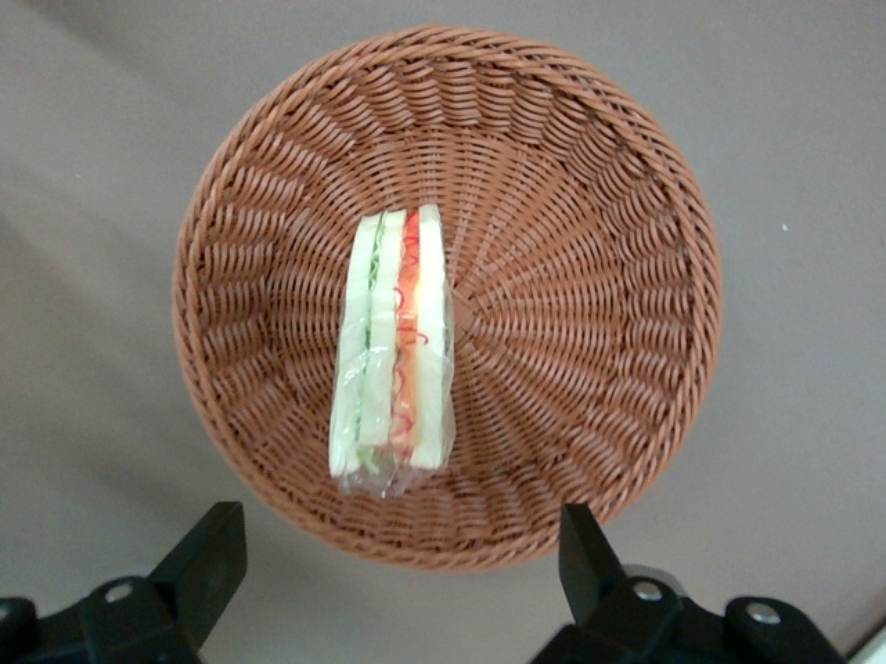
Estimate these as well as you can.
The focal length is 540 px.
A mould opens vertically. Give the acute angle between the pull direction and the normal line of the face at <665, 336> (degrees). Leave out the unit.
63
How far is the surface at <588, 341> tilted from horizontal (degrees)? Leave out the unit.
4
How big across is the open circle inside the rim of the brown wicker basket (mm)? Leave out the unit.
274
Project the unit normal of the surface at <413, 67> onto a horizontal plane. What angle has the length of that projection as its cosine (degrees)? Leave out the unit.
37
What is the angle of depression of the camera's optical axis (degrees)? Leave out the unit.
80
